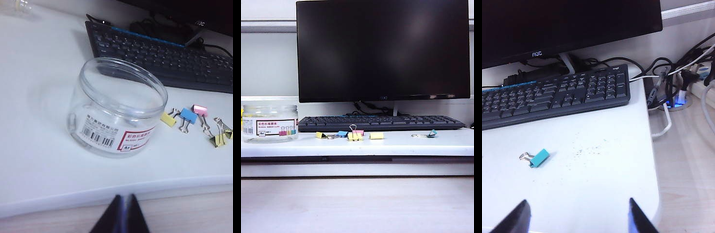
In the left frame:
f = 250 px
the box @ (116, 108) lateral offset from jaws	2.4 cm left
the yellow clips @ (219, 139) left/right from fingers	10.7 cm right
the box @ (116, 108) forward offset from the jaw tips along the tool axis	12.9 cm
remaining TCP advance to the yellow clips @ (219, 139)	22.8 cm
